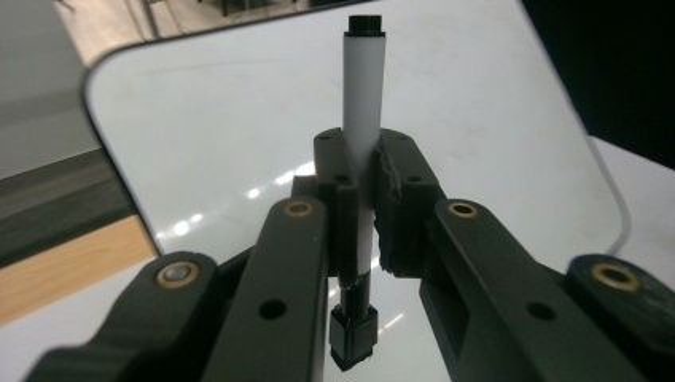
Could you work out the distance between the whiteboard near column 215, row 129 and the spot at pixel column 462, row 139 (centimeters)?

I'd say 18.9 cm.

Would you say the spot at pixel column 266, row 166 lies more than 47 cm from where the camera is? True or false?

false

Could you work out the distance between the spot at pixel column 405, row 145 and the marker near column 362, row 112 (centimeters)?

~1.6 cm

